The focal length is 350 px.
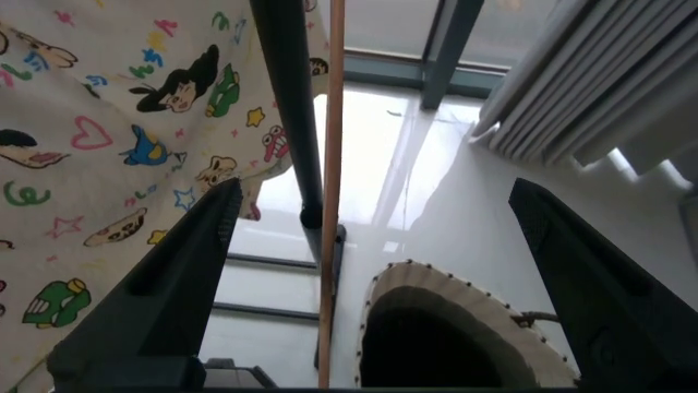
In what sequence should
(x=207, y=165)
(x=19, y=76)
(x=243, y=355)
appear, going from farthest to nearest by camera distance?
(x=243, y=355), (x=207, y=165), (x=19, y=76)

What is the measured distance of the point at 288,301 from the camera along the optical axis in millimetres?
1107

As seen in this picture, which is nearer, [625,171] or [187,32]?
[187,32]

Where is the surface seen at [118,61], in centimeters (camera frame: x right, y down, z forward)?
(-14.0, -8.0, 21.2)

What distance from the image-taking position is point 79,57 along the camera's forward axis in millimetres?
196

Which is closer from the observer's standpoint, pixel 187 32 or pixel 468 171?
pixel 187 32

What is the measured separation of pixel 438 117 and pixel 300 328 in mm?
882

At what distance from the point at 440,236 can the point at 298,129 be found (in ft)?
3.535

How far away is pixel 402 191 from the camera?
49.12 inches

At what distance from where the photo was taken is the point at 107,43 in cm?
20.1

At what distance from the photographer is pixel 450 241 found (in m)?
1.201

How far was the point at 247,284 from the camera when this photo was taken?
1.120 meters

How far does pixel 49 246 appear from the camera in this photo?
0.873ft

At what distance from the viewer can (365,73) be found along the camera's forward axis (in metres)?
1.331

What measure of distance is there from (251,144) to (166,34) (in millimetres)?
185

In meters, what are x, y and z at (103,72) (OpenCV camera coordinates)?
(-0.148, -0.073, 0.210)

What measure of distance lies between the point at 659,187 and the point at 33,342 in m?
1.727

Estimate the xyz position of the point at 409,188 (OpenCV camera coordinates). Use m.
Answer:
(0.214, -0.020, 1.252)

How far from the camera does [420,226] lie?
3.982 feet

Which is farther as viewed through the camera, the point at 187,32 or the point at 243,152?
the point at 243,152

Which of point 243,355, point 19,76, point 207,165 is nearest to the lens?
point 19,76

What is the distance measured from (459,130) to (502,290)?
1.912ft

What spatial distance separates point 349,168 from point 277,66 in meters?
1.098
